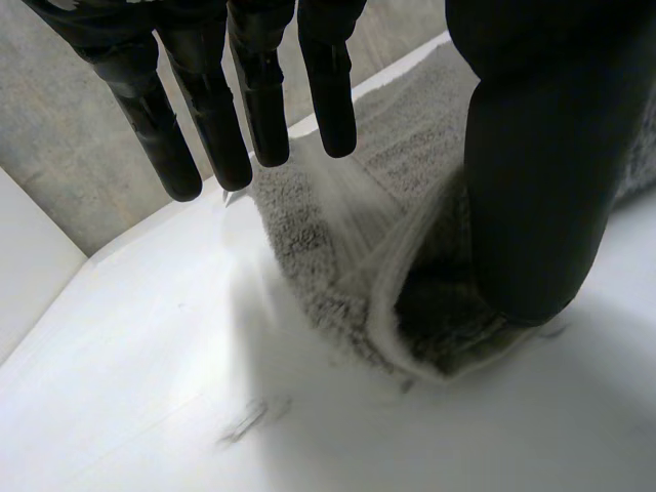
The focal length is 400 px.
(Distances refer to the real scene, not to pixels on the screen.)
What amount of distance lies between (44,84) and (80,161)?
0.110m

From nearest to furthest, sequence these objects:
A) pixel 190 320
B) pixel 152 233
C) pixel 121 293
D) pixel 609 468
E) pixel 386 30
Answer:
pixel 609 468 < pixel 190 320 < pixel 121 293 < pixel 152 233 < pixel 386 30

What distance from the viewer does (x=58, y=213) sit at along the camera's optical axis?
0.614 metres

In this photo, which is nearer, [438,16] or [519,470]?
[519,470]

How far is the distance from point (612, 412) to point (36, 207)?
2.310 feet

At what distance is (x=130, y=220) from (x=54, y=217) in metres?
0.108

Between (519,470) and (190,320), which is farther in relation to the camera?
(190,320)

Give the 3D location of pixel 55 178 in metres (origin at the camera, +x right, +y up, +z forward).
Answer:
(-0.410, 0.106, 0.598)

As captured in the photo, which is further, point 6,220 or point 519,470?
point 6,220

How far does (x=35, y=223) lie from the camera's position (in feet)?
1.842

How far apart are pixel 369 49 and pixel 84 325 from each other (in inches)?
22.22

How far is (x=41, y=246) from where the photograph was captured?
0.545 meters

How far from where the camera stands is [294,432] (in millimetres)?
127

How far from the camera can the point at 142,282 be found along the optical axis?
13.00 inches

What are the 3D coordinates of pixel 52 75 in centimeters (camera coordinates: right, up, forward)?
(-38.4, 24.2, 55.4)

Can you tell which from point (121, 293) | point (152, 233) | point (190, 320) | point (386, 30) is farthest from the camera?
point (386, 30)

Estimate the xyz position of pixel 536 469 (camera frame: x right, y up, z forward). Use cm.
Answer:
(4.8, -5.1, 9.2)

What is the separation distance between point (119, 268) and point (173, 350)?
26.2 cm

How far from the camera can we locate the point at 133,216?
2.110 feet

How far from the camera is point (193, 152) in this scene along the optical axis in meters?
0.631

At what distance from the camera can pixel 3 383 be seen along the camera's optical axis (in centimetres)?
31.8

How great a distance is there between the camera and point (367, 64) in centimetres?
64.9

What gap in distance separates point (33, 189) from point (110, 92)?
0.186 m
